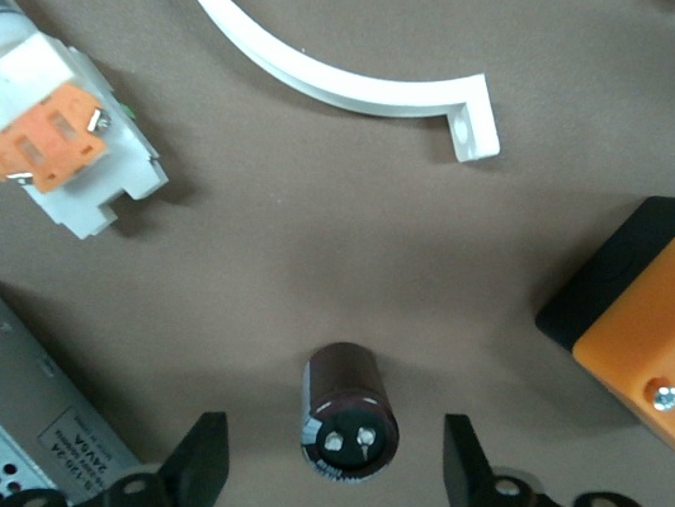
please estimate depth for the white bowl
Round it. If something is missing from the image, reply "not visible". not visible
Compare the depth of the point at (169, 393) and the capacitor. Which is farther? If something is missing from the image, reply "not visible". I think the point at (169, 393).
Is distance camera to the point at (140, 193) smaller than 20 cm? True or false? True
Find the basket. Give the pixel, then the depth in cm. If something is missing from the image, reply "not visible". not visible
